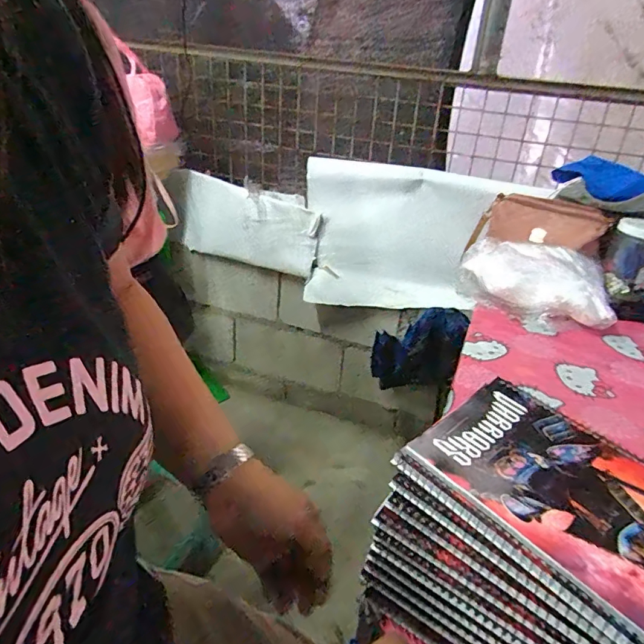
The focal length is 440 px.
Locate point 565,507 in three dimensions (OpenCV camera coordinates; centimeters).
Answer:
(17.9, 13.5, 32.3)

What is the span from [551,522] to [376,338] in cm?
106.1

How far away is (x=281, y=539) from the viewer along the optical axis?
0.400 meters

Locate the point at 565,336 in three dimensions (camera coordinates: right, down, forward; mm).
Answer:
(425, 25, 755)

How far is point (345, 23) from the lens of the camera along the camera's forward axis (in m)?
1.550

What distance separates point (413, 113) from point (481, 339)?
28.58 inches

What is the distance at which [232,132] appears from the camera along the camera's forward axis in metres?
1.337

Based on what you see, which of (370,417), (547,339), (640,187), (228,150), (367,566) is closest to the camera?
(367,566)

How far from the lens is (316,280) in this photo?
1.336 metres

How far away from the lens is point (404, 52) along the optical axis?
146.9cm

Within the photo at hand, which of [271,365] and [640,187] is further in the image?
[271,365]

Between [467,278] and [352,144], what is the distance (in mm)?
610

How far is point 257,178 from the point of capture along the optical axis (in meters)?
1.344

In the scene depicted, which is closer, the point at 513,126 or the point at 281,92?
the point at 513,126

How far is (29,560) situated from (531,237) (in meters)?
1.037

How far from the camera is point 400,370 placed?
133.5 centimetres

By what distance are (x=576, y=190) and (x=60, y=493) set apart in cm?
111.7

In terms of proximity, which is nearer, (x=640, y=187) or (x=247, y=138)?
(x=640, y=187)

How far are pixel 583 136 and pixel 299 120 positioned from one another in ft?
2.453

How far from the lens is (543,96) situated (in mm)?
1006

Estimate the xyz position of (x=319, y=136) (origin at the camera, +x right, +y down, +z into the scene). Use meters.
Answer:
(-0.005, -0.540, 1.258)

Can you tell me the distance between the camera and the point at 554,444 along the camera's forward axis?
0.373 m

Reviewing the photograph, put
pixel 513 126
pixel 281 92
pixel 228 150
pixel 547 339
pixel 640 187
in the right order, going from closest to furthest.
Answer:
pixel 547 339
pixel 640 187
pixel 513 126
pixel 281 92
pixel 228 150
